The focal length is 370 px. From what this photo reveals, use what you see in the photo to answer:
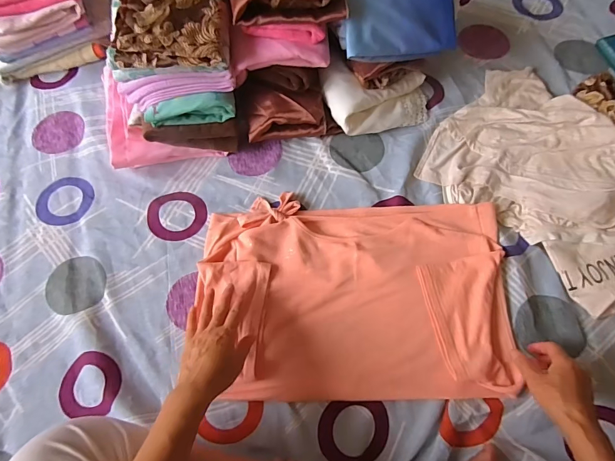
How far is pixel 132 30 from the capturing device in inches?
19.00

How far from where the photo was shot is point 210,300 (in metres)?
0.503

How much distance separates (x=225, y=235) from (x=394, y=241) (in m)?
0.261

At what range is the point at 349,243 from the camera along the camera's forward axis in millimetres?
571

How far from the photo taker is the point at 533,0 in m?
0.750

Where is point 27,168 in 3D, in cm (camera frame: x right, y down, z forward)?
(-48.6, -10.8, 64.9)

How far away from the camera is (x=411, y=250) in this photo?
56.2 cm

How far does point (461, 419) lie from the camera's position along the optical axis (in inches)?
18.70

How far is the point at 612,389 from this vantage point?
482 mm

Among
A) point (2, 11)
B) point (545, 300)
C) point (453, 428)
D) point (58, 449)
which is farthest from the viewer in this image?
point (2, 11)

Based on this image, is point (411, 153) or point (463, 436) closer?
point (463, 436)

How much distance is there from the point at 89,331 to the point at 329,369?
13.52 inches

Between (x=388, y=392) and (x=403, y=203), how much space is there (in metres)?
0.282

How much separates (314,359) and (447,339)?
18.5 centimetres

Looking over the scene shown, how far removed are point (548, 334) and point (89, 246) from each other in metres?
0.690

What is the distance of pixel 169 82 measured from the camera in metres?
0.546

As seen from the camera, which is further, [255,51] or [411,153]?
[411,153]

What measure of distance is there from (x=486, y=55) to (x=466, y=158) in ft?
0.776

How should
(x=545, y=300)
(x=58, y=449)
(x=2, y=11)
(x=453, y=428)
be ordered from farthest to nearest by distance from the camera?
(x=2, y=11) → (x=545, y=300) → (x=453, y=428) → (x=58, y=449)

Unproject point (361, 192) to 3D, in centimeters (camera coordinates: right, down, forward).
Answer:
(8.8, -6.2, 61.1)

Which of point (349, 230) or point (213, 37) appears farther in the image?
point (349, 230)

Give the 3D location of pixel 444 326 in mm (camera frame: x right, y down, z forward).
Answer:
(192, 134, 522)

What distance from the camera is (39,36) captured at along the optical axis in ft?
2.181
